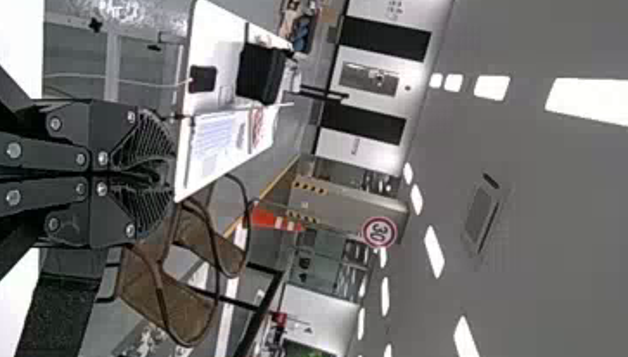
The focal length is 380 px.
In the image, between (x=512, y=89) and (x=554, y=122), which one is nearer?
(x=554, y=122)

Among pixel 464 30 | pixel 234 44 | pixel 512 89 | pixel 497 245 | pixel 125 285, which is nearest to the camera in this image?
pixel 234 44

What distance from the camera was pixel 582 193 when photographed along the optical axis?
2558 millimetres

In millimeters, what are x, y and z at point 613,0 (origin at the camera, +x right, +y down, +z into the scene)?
(2113, -1259, 2728)

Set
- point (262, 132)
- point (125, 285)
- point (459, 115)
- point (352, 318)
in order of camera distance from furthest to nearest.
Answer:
point (352, 318)
point (459, 115)
point (262, 132)
point (125, 285)

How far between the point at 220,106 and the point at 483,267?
336.0 cm

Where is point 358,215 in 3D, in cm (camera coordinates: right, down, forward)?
(92.0, 77.2, 785.9)

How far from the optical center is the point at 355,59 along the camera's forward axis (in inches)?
338.89

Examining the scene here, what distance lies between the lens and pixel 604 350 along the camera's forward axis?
207.2 centimetres

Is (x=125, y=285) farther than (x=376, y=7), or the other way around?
(x=376, y=7)

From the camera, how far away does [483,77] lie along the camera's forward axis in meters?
5.16

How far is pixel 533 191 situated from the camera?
3.16m

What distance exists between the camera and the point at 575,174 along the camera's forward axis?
267.6cm

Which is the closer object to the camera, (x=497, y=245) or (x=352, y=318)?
(x=497, y=245)

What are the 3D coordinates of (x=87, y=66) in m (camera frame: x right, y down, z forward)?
(-0.956, -0.471, 1.515)

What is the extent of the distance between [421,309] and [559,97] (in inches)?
133.45

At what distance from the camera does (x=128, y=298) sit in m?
1.53

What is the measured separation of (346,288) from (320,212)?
128.73 inches

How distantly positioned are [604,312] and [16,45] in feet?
9.00

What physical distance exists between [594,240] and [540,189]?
2.624ft

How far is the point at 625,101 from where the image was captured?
2.36 meters

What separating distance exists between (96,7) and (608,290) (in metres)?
2.94

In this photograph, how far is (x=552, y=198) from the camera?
2.88 metres
